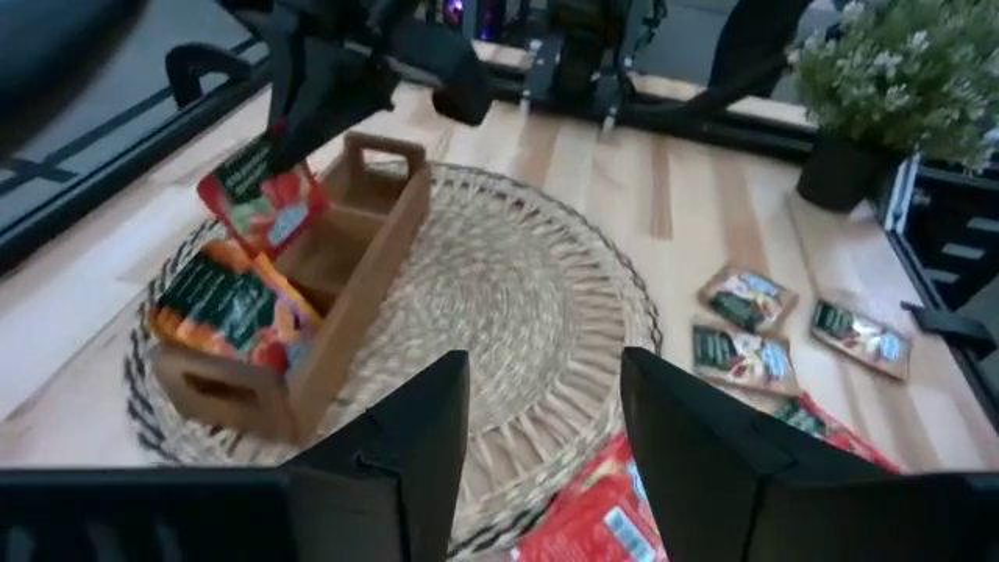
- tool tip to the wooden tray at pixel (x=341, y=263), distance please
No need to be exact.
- It's 32 cm.
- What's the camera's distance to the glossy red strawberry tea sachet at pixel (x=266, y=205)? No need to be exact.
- It's about 30 cm away.
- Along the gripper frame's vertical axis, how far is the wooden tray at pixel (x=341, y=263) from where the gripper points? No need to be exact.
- It's 6 cm down in the gripper's frame.
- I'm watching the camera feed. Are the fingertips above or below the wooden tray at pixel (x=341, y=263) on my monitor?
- In the shot, the fingertips are below the wooden tray at pixel (x=341, y=263).
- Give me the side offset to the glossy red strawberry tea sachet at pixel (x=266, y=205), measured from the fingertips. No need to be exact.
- I'd say 15 cm left.
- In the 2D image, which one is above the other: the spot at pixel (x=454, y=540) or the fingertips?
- In the 2D image, the fingertips are above the spot at pixel (x=454, y=540).
